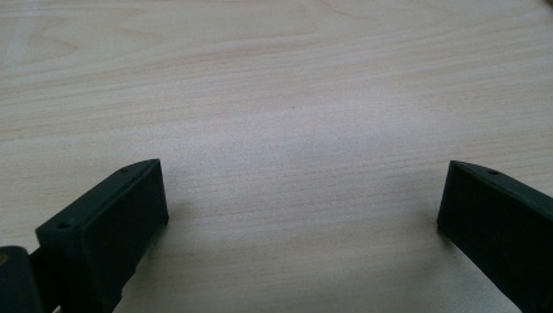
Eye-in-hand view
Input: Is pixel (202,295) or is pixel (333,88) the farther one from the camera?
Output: Pixel (333,88).
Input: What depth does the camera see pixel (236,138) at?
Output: 11.5 centimeters.
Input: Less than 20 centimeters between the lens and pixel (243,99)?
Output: Yep.
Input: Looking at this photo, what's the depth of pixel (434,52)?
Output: 13.4 centimeters.
